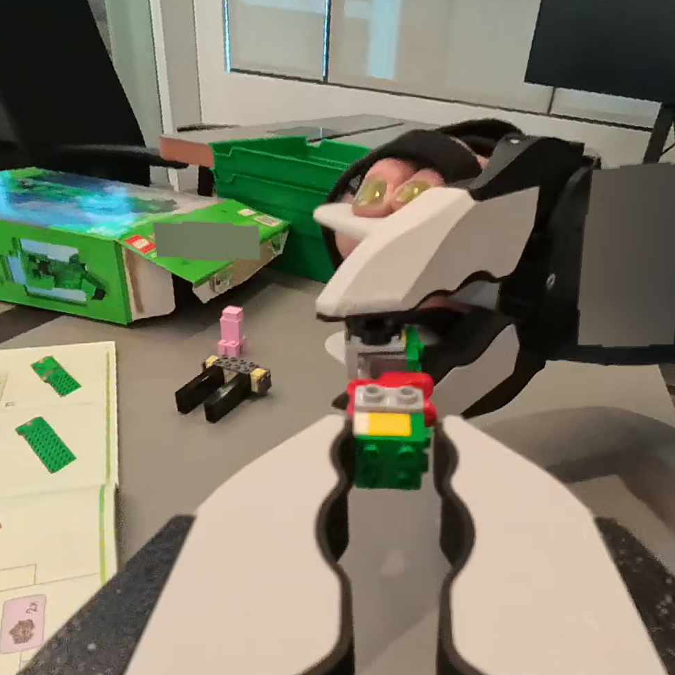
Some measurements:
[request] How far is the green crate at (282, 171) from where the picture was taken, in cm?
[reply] 67.6 cm
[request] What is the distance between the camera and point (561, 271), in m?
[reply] 0.213 m
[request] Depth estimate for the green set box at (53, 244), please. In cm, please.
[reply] 53.4 cm
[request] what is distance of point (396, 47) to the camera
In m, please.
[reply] 4.174 m
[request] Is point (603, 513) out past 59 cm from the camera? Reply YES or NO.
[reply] NO
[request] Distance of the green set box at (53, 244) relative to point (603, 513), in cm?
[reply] 49.4 cm
